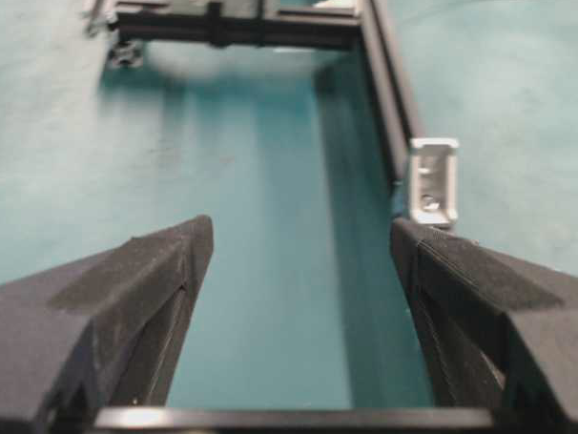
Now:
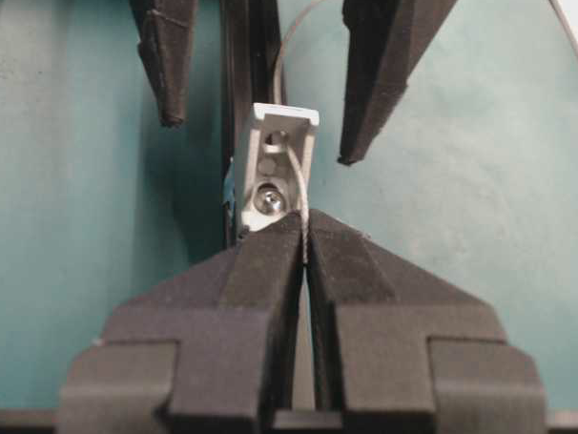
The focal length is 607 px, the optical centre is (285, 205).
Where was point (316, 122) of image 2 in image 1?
[455, 146]
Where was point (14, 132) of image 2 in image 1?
[245, 189]
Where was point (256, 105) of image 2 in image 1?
[413, 140]
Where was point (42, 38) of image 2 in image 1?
[250, 130]
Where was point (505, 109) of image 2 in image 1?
out of view
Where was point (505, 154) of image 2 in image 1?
out of view
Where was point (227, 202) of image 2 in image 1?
[398, 213]
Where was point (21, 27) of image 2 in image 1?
[235, 125]
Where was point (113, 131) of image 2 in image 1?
[307, 183]
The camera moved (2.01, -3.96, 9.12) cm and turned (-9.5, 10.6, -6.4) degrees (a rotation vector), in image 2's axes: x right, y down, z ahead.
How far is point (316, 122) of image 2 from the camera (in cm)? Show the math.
Same point in image 1: (455, 146)
Lens distortion: small
With the camera's turn undone = (455, 146) rotated by (9.5, -10.6, 6.4) degrees = (353, 59)
Shift in y = 59 - 122 = -63 px
Pixels from centre = 59 - 205 = -146 px
Depth = (focal length · move down - pixels from centre · move ahead) / shift = (607 · (-3.96) - (-146) · 9.12) / (-63) = (-2403.72 - (-1331.52)) / (-63) = -1072.2 / (-63) = 17.0 cm
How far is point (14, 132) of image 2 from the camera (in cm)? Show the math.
Same point in image 1: (245, 189)
Lens distortion: small
With the camera's turn undone = (245, 189) rotated by (9.5, -10.6, 6.4) degrees = (136, 74)
Shift in x = 136 - 14 = 122 px
Pixels from centre = 136 - 285 = -149 px
Depth = (focal length · move right - pixels from centre · move ahead) / shift = (607 · 2.01 - (-149) · 9.12) / 122 = (1220.07 - (-1358.88)) / 122 = 2578.95 / 122 = 21.1 cm
